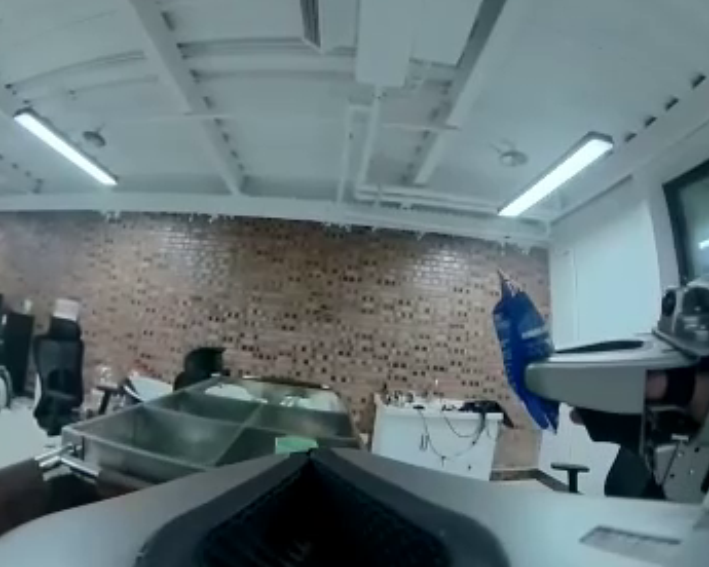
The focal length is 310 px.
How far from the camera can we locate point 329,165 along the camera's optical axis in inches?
108.09

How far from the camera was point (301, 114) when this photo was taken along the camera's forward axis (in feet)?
6.63

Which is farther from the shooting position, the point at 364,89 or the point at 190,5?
the point at 364,89

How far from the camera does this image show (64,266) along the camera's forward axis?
253.7 cm

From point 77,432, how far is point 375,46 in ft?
5.31

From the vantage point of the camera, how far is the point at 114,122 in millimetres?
1795

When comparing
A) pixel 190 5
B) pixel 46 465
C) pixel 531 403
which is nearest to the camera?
pixel 531 403

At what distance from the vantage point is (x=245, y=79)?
1716 mm

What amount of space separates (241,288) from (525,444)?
325.8 centimetres

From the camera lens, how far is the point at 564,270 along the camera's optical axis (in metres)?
3.01

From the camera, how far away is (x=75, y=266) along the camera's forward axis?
8.395 feet

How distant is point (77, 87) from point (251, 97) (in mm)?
1381

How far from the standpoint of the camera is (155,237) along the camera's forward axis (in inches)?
108.26

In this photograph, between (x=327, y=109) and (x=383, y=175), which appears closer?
(x=327, y=109)

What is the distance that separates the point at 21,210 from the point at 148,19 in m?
3.60

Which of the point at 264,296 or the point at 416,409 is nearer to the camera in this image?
the point at 416,409

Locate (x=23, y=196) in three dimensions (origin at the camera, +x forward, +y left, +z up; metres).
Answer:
(2.563, 4.260, 1.190)

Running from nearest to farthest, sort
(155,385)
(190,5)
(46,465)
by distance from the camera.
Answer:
(46,465)
(190,5)
(155,385)

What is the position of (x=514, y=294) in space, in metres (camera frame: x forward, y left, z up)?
(0.191, -0.101, -0.007)

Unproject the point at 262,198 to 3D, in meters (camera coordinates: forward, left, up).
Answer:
(2.951, 0.914, 0.870)

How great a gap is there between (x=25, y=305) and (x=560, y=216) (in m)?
5.94

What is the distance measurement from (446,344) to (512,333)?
292.3cm

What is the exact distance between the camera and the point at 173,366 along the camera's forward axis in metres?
2.56
